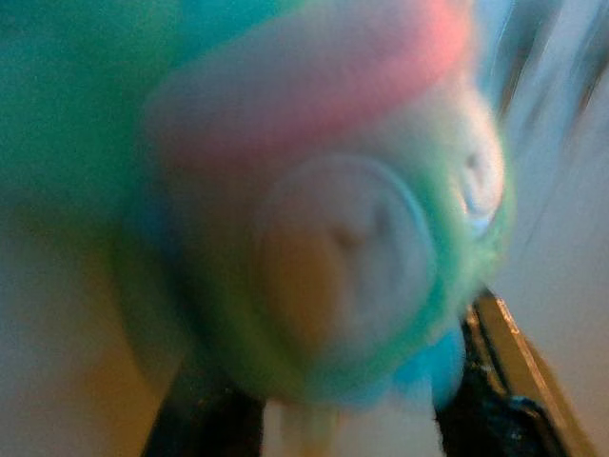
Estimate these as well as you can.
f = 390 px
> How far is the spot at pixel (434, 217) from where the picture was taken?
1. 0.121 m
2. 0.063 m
2. 0.063 m
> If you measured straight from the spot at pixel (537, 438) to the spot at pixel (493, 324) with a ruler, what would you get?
0.019 m
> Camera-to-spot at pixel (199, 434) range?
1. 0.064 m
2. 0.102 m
1. 0.064 m
